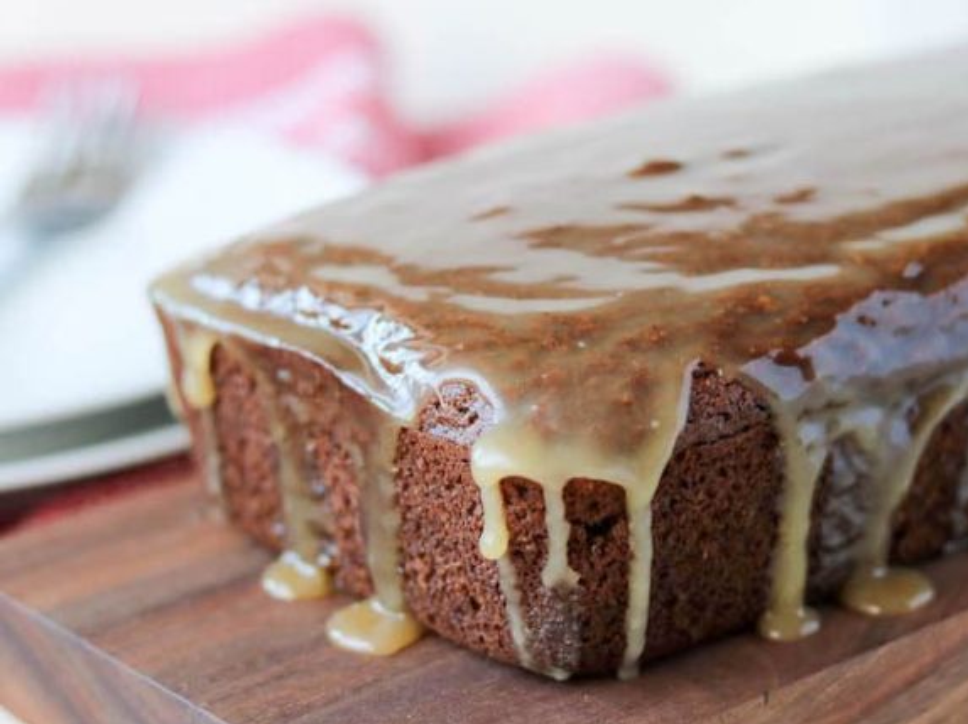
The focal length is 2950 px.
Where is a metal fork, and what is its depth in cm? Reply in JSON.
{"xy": [80, 159], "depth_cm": 99.9}
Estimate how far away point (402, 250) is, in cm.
73.0
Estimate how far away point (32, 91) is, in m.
1.13
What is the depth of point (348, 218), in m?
0.75
